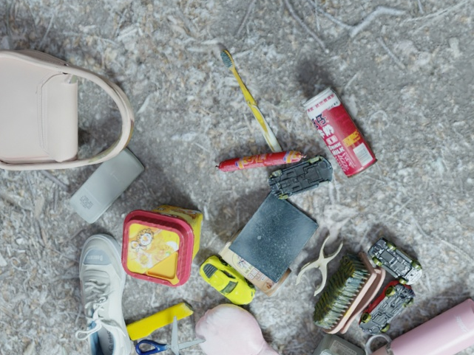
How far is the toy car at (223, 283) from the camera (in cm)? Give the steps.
Opposite edges: (203, 262), (252, 300)
Actual span ≈ 10.5 cm
Apparent span = √((252 - 203)² + (300 - 262)²) = 62 px
Focal length ≈ 680 px
Distance = focal length · actual span / apparent span = 680 · 10.5 / 62 = 115.2 cm
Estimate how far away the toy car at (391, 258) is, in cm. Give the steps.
Opposite edges: (371, 245), (419, 279)
Actual span ≈ 9.2 cm
Apparent span = √((419 - 371)² + (279 - 245)²) = 59 px
Distance = focal length · actual span / apparent span = 680 · 9.2 / 59 = 106.0 cm
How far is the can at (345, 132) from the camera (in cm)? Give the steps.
Opposite edges: (316, 95), (363, 170)
Actual span ≈ 13.3 cm
Apparent span = √((363 - 316)² + (170 - 95)²) = 89 px
Distance = focal length · actual span / apparent span = 680 · 13.3 / 89 = 101.6 cm
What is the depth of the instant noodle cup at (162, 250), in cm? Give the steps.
Opposite edges: (122, 245), (199, 245)
Actual span ≈ 12.6 cm
Apparent span = 199 - 122 = 77 px
Distance = focal length · actual span / apparent span = 680 · 12.6 / 77 = 111.3 cm
